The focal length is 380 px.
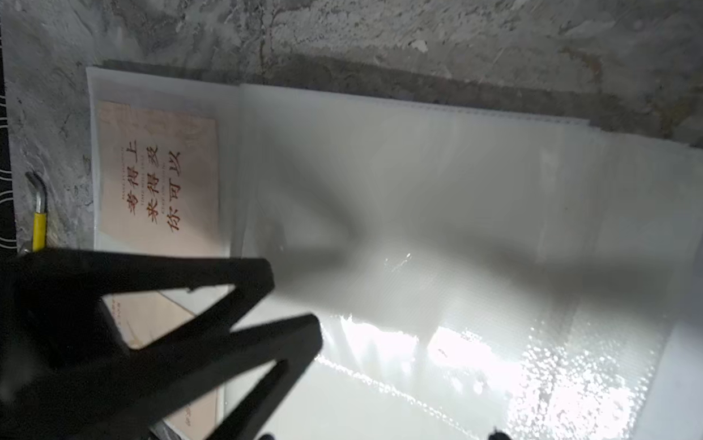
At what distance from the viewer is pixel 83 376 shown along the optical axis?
0.091 metres

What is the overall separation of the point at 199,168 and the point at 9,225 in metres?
0.429

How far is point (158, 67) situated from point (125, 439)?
0.794 ft

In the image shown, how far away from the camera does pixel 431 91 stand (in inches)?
6.34

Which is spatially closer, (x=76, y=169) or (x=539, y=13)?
(x=539, y=13)

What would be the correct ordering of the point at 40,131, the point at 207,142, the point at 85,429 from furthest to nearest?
the point at 40,131 → the point at 207,142 → the point at 85,429

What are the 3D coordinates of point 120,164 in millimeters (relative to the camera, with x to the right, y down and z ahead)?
(-164, -36, 293)

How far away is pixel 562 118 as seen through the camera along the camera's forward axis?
5.20 inches

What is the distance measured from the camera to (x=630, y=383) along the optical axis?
122 millimetres

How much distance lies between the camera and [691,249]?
110mm

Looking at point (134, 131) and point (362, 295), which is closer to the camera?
point (362, 295)

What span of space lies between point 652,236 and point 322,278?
13.2 centimetres

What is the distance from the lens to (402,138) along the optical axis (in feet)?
0.502

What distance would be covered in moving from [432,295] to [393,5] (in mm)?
117

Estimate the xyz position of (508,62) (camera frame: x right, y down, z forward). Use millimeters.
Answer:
(60, -56, 142)

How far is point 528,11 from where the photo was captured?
0.449 feet

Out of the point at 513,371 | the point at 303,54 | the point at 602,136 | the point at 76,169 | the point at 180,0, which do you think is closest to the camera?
the point at 602,136

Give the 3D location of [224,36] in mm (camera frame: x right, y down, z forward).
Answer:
(-71, -97, 231)

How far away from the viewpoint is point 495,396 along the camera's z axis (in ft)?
0.472

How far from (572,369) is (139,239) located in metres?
0.282

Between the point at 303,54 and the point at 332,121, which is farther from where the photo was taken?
the point at 303,54

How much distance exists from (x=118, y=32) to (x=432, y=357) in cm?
30.1

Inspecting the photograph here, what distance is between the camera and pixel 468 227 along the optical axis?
5.61 inches
